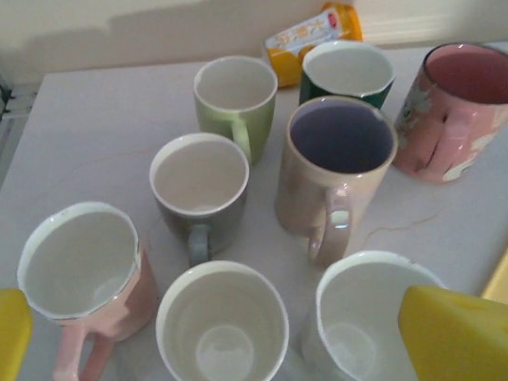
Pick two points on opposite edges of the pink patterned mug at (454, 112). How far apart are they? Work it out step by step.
Real span ≈ 13.7 cm
Opposite edges: (424, 180), (485, 46)
Span in pixels = √((485 - 424)² + (180 - 46)²) = 147 px
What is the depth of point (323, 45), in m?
0.369
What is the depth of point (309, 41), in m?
0.454
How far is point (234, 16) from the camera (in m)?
0.505
